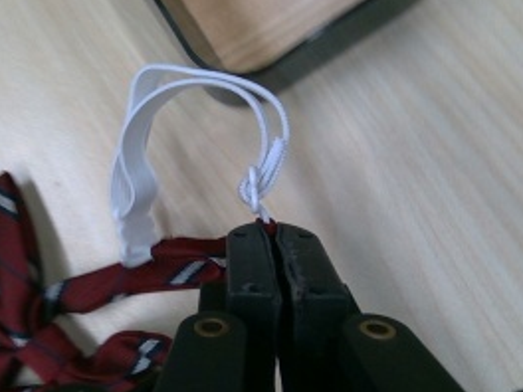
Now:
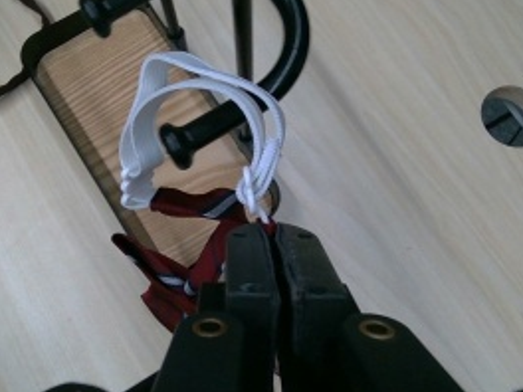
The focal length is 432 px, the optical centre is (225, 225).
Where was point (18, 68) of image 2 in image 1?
out of view
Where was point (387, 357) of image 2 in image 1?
on the gripper
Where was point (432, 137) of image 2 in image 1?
out of view
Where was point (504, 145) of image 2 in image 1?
out of view
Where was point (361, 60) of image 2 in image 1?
out of view
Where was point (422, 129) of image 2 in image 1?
out of view
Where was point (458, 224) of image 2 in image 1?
out of view
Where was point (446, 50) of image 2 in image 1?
out of view
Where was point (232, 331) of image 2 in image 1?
on the gripper
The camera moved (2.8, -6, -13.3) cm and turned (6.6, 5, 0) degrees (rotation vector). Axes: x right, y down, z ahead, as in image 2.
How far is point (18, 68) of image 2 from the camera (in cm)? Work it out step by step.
Match in image 1: out of view, so can't triangulate
Depth by eye ≈ 32.5 cm
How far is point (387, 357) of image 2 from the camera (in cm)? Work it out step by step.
Match in image 1: it moves with the camera, so can't triangulate
Depth by eye ≈ 6.2 cm
